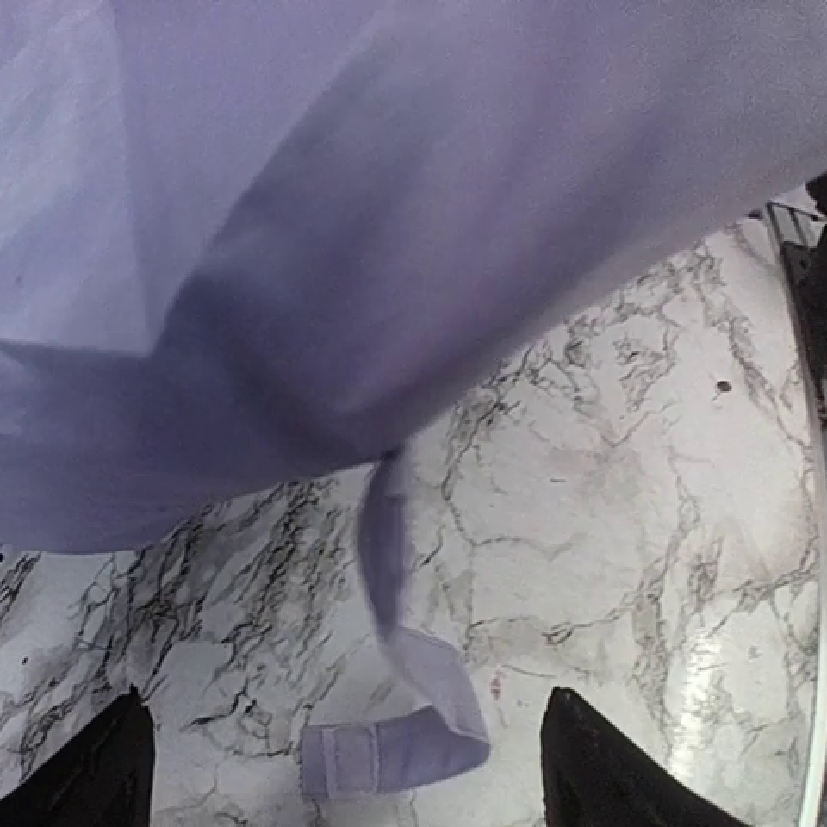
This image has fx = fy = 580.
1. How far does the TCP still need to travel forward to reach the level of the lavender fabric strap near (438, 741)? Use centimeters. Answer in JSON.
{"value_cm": 6.9}
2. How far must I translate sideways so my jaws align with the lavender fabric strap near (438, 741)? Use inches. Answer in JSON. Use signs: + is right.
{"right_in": 1.5}
